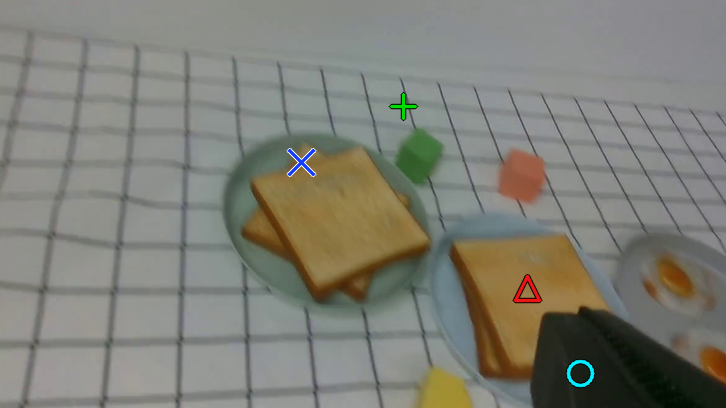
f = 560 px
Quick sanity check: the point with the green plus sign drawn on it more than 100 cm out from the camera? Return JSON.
{"result": false}
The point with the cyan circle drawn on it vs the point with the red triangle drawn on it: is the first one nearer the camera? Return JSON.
{"result": true}
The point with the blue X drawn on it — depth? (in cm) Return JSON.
{"result_cm": 53.9}
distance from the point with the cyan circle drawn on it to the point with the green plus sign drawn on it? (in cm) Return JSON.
{"result_cm": 58.6}
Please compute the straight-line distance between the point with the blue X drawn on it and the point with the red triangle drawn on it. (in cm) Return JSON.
{"result_cm": 23.8}
